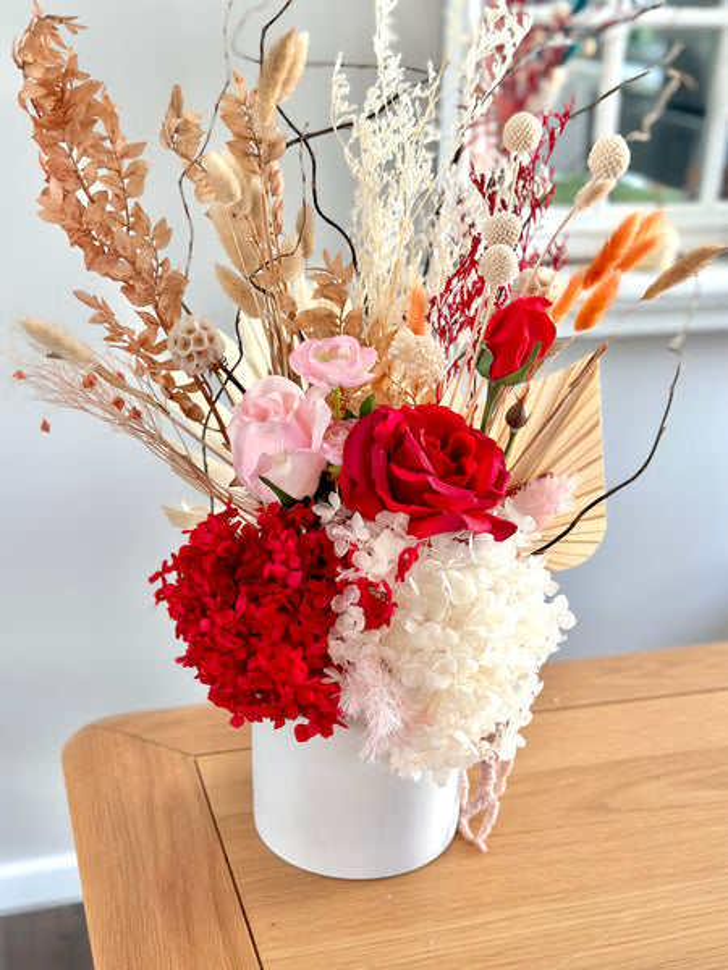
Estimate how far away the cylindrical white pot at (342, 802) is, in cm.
75.9
